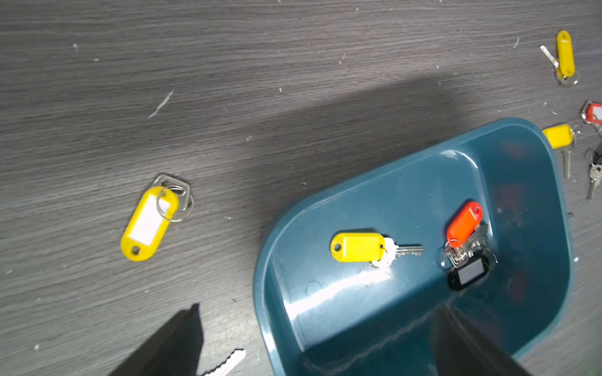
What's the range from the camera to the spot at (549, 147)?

About 200 millimetres.

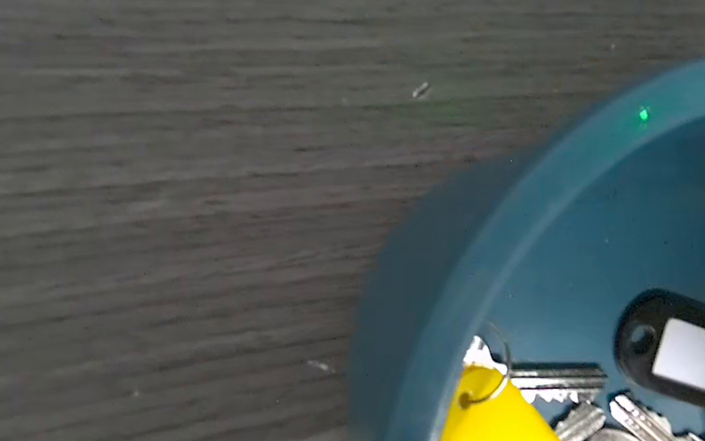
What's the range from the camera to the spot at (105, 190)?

About 109 millimetres.

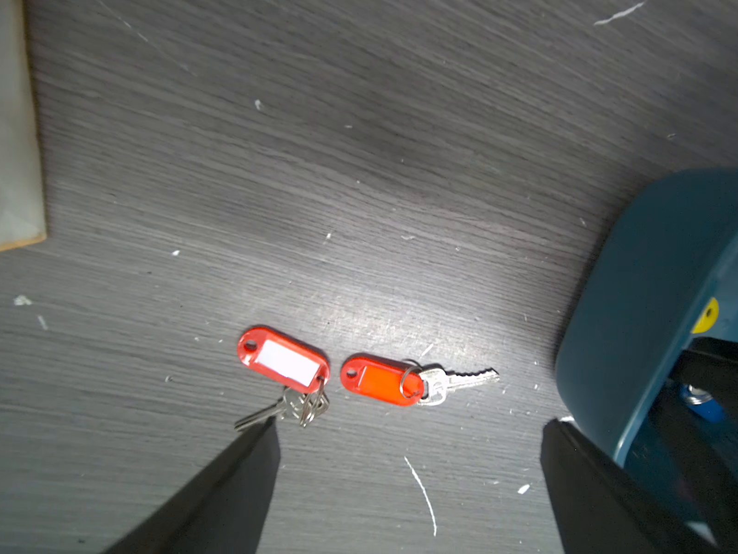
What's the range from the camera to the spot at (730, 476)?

About 88 millimetres.

